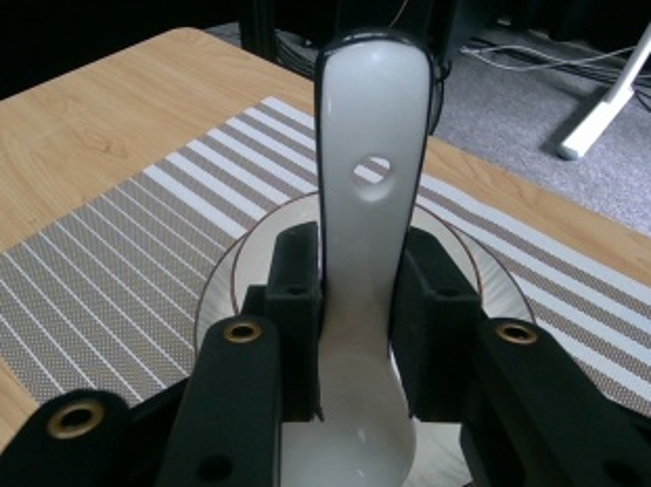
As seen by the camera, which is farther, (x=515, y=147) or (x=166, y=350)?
(x=515, y=147)

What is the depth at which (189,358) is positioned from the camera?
25.9 centimetres

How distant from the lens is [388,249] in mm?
89

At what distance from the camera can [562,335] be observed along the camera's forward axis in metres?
0.279

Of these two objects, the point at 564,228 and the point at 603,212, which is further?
the point at 603,212

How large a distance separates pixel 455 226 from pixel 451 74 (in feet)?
4.995

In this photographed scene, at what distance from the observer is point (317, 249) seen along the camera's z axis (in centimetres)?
9.6

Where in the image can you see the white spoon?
[373,180]

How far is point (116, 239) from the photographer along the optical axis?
0.314m

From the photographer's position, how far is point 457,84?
1641 mm

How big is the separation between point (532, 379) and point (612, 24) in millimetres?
2140

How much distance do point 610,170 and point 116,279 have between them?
57.34 inches

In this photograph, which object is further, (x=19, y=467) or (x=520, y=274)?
(x=520, y=274)

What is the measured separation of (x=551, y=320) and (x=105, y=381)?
266 mm

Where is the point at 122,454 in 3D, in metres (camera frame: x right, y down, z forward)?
(-0.025, 0.026, 0.056)

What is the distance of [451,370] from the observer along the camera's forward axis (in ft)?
0.261

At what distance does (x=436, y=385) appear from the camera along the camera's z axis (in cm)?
8.0

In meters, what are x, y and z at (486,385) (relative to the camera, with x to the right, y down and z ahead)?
(0.024, 0.021, 0.069)
